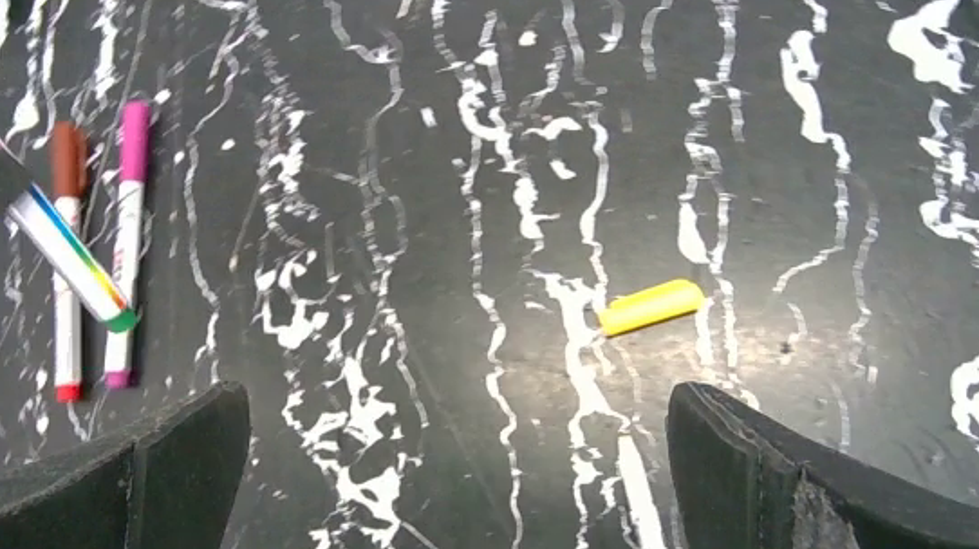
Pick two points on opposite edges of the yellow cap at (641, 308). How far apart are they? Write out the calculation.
Real size ≈ 4.2 cm
Edges: (601, 321), (699, 291)
Size in the image = √((699 - 601)² + (321 - 291)²) = 102 px
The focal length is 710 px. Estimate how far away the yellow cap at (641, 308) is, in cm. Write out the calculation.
Depth = focal length · real size / size in the image = 710 · 4.2 / 102 = 29.2 cm
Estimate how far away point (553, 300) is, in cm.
30.9
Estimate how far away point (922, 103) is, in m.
0.297
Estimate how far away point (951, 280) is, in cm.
28.3
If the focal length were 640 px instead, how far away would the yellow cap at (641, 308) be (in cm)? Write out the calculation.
Depth = focal length · real size / size in the image = 640 · 4.2 / 102 = 26.4 cm
